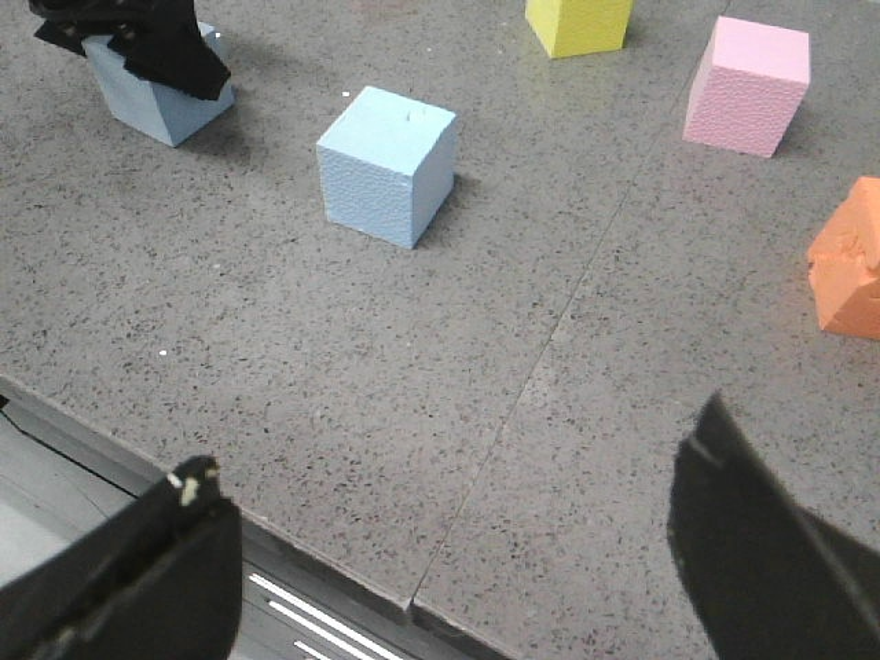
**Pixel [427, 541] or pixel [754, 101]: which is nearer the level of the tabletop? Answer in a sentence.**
It's pixel [427, 541].

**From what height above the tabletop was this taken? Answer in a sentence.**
The camera is at 30.3 cm.

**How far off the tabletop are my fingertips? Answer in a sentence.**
The drop is 19.0 cm.

